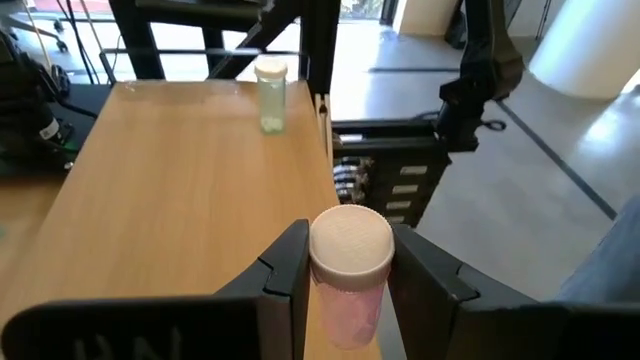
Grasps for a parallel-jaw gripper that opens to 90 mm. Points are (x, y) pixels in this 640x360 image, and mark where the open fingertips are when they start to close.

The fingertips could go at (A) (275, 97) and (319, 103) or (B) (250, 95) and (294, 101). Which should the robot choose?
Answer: B

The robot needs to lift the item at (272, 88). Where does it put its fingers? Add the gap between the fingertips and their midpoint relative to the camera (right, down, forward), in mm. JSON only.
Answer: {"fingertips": [[243, 97], [299, 98]], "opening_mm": 48, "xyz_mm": [-44, -73, 277]}

